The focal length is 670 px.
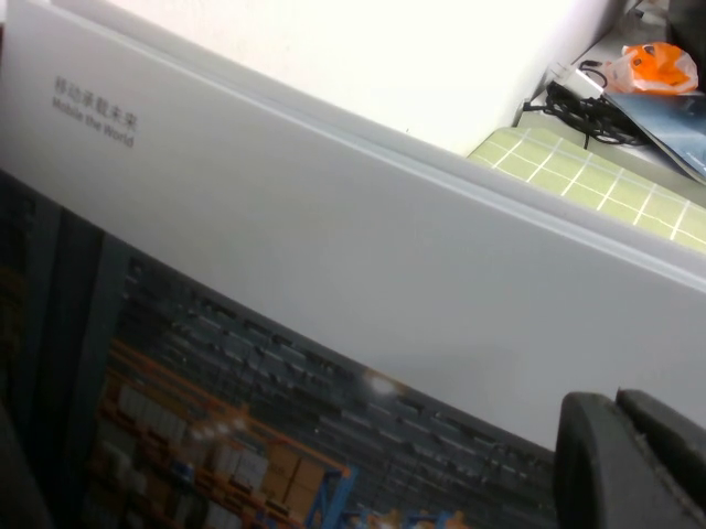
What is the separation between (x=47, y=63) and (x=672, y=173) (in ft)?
2.757

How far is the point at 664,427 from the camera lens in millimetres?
99

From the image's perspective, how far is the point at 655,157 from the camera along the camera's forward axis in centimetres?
88.5

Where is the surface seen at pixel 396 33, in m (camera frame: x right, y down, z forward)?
(0.026, -0.149, 0.423)

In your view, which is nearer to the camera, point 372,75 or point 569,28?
point 372,75

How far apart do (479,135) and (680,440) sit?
73.2cm

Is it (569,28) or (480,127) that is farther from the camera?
(569,28)

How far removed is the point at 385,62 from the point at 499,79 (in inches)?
13.62

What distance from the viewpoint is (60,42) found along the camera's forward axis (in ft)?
0.548

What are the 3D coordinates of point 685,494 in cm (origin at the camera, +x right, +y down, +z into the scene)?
(4.0, 2.7, 8.2)

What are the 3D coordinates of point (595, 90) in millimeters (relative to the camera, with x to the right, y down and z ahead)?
(343, -258, 970)

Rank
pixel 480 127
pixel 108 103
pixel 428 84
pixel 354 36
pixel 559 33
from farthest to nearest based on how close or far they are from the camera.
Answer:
pixel 559 33 > pixel 480 127 > pixel 428 84 > pixel 354 36 > pixel 108 103

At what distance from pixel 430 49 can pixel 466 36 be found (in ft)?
0.247

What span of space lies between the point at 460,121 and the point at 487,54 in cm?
7.2

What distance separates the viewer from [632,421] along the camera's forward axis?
101mm

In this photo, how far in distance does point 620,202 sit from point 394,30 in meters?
0.476

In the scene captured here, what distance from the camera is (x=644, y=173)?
2.875 ft

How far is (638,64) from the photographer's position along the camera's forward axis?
1023mm

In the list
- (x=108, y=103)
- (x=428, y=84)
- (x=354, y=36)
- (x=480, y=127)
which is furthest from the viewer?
(x=480, y=127)

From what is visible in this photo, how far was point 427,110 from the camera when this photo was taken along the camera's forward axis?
0.560m

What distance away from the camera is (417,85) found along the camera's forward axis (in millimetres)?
506

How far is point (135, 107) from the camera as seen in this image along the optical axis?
6.50 inches

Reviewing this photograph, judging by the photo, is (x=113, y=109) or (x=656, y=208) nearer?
(x=113, y=109)
